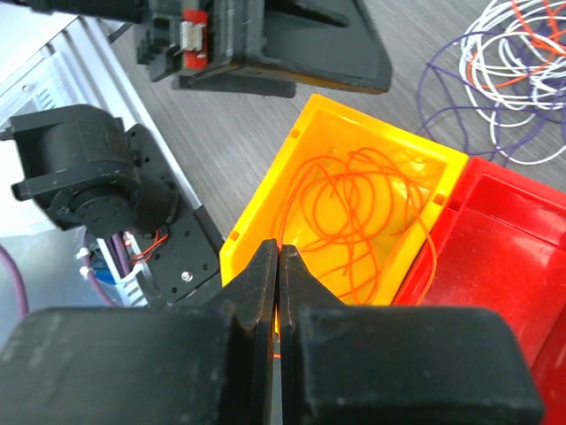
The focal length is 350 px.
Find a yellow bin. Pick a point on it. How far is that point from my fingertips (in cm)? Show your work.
Where the fingertips would meet: at (277, 254), depth ≈ 14.9 cm
Yellow bin: at (329, 128), depth ≈ 27.6 cm
Forward = object depth − fingertip depth = 27.6 − 14.9 = 12.7 cm
Right of the fingertips ≈ 3.9 cm
Down from the fingertips ≈ -8.4 cm
Straight-line distance = √(forward² + right² + down²) = √(12.7² + 3.9² + (-8.4)²) = 15.7 cm
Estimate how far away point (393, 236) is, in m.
0.296
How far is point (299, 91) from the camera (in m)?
0.354
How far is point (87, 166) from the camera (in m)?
0.235
